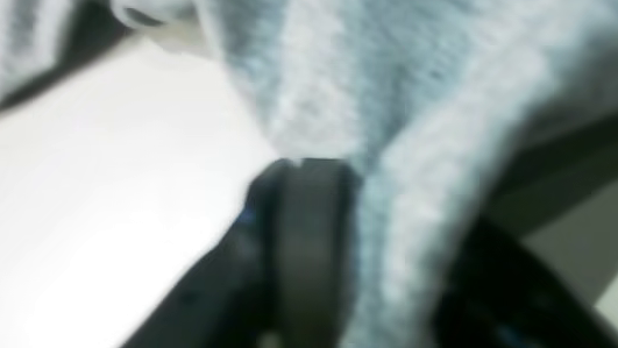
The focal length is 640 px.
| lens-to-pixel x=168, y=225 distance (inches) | 6 |
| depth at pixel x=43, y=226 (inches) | 7 |
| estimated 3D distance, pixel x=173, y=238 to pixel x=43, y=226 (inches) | 2 |
